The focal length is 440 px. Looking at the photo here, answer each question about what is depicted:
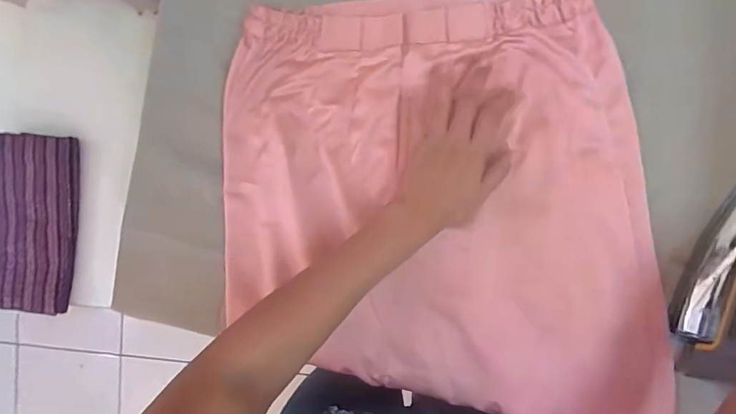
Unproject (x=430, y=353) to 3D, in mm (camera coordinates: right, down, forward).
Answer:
(67, 155, 459)

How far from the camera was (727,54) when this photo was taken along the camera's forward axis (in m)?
0.416

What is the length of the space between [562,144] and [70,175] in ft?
2.311

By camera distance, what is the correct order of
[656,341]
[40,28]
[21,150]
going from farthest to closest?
1. [40,28]
2. [21,150]
3. [656,341]

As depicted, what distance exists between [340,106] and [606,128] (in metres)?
0.268

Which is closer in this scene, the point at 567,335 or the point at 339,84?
the point at 567,335

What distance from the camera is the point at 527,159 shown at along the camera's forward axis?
44.5cm

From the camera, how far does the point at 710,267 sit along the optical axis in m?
0.408

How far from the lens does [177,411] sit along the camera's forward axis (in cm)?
28.3

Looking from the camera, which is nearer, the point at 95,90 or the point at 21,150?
the point at 21,150

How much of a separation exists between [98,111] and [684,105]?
101.8cm

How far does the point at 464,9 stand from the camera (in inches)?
18.03

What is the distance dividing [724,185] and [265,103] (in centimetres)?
47.1

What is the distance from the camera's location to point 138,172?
0.556 m

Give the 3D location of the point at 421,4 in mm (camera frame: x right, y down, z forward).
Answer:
(56, -207, 466)

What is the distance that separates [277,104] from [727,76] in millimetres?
444

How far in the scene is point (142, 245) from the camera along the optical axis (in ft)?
1.921

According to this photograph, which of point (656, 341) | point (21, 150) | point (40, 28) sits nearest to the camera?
point (656, 341)

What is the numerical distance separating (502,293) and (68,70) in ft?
3.181

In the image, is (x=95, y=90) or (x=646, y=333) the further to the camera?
(x=95, y=90)

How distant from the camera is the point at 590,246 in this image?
431 mm

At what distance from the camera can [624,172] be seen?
0.426m

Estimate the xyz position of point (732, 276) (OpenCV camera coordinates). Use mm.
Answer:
(337, 64, 398)
